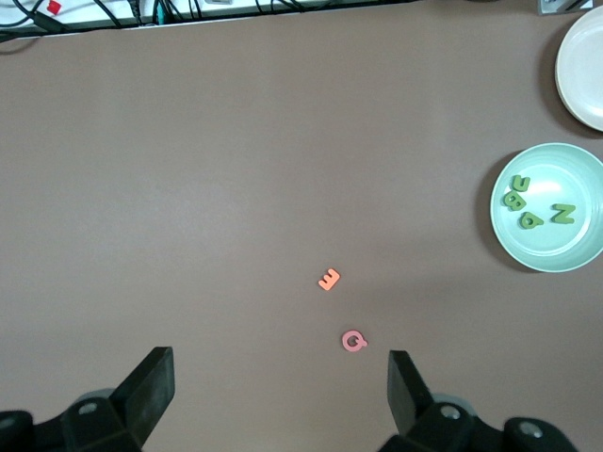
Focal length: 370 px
depth of pixel 107,402
I need it in cm. Roughly is fine.
The estimated depth of pixel 107,402 from the camera is 11 cm.
Depth of pixel 528,283 from the viewer (cm)? Roughly is fine.
The picture puts pixel 528,283 at a depth of 58 cm.
Estimate how far pixel 107,402 lies from pixel 118,54 in the physical scene. I need it in cm. Roughly is fine.
Straight-line distance, pixel 118,54 to pixel 107,402: 61 cm.
I need to know which is nearer the camera, pixel 516,58 or pixel 396,386.
Looking at pixel 516,58 and pixel 396,386, what sits nearer the lens is pixel 396,386.
